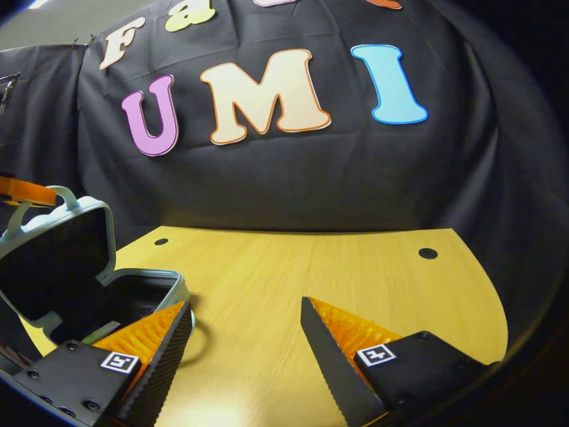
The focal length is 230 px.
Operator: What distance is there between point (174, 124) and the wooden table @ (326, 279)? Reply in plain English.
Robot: About 69.6 cm.
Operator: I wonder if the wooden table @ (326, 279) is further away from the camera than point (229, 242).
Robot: No.
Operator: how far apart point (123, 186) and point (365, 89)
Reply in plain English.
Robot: I get 101.4 cm.
